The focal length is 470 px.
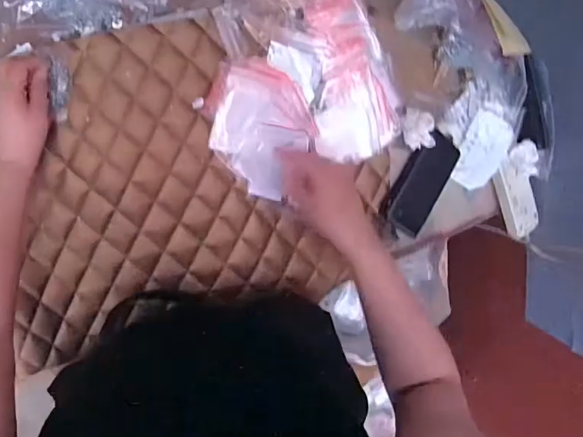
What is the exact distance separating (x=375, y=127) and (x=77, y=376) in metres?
0.527

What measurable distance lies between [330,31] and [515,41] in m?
0.268

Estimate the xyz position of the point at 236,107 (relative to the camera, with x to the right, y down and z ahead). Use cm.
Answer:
(-6.7, -13.8, 57.1)

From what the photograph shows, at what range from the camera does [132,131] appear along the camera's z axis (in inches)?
21.14

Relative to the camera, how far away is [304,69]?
1.918 feet

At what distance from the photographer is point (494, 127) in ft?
2.308

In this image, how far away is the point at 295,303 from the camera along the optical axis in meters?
0.635

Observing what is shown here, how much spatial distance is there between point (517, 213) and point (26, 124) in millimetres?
740

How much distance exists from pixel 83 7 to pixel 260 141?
0.278 meters

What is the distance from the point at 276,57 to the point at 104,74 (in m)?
0.216

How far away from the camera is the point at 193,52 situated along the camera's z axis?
1.782 feet

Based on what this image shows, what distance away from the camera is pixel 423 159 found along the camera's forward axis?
0.675m

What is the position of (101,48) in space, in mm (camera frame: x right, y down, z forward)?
(-220, -206, 499)

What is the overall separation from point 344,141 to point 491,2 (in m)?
0.289

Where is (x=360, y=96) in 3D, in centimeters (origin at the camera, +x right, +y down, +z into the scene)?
(9.9, -16.0, 61.5)

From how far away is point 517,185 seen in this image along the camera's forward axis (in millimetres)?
718

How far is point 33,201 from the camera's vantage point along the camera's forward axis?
1.704 ft

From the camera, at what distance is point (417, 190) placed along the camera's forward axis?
68.9 cm
